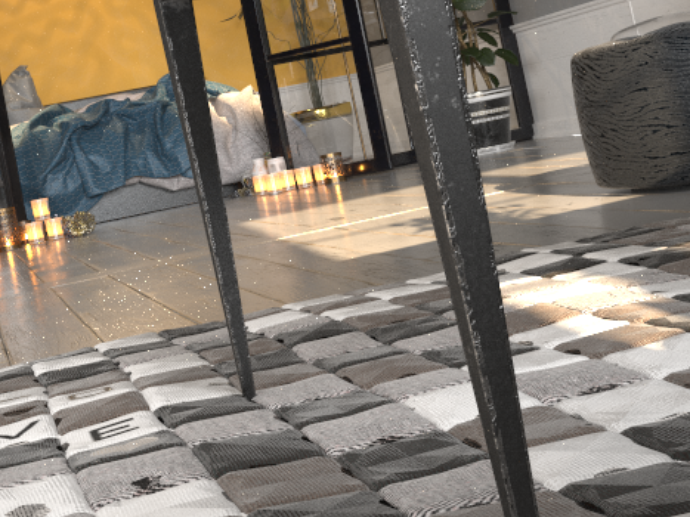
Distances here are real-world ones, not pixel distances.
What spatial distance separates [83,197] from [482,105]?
6.81ft

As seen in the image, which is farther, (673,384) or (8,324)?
(8,324)

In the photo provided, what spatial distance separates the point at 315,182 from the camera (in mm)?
6441

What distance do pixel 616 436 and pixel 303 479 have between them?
9.4 inches

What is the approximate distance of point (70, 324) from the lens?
253 centimetres

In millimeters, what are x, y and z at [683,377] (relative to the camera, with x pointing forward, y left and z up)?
(1184, -285, -97)

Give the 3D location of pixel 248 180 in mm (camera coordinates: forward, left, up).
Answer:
(6674, 486, 391)

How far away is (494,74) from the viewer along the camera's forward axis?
6.84 metres

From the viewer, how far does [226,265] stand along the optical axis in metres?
1.39

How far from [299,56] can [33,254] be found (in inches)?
75.7

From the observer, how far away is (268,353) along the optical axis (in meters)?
1.64

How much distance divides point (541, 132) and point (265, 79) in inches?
57.3

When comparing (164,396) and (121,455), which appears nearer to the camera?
(121,455)

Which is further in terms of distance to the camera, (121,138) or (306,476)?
(121,138)

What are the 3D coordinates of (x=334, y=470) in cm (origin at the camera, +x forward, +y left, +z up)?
(108, 1, -17)

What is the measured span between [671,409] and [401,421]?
0.23m

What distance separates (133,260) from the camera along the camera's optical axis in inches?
151

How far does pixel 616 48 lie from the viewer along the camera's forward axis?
290cm

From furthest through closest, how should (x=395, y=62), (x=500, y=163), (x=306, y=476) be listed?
(x=500, y=163), (x=306, y=476), (x=395, y=62)

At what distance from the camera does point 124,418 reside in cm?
138

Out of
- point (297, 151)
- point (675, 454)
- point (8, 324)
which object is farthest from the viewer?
point (297, 151)

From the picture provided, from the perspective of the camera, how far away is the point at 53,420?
1.45 meters

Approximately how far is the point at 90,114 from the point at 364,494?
20.1 feet
